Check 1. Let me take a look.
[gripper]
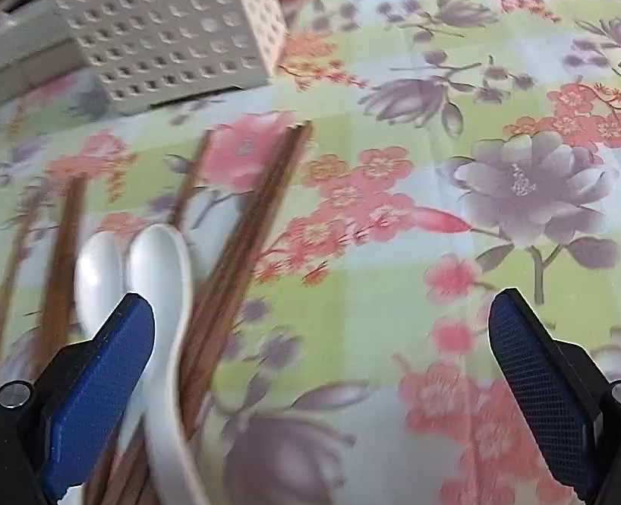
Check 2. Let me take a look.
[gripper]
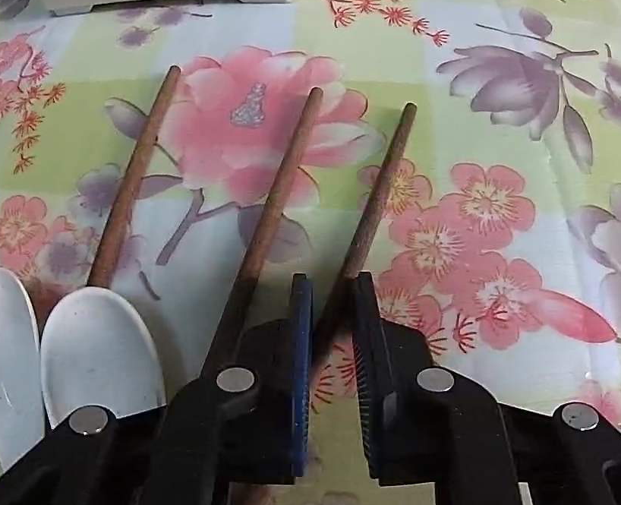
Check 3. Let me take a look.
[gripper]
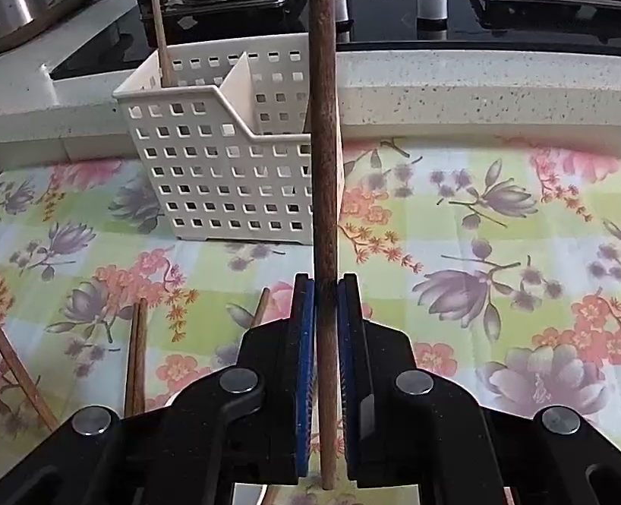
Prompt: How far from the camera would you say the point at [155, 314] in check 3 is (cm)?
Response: 34.8 cm

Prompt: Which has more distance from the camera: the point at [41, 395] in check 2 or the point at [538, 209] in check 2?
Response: The point at [538, 209] in check 2

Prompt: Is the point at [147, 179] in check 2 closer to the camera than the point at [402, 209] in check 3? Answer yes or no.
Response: Yes

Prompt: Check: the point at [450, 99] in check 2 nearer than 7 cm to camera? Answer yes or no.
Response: No

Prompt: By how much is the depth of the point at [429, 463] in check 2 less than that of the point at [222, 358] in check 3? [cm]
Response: 24.1 cm

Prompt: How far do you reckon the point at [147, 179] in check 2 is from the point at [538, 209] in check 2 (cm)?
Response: 13.5 cm

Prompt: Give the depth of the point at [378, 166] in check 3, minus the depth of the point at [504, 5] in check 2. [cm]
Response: 23.2 cm

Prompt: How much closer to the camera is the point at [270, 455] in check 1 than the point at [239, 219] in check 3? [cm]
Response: 19.8 cm

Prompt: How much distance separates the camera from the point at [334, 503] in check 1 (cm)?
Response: 15.2 cm

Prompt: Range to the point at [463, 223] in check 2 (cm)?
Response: 14.4 cm

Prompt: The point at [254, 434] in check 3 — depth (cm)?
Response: 7.8 cm

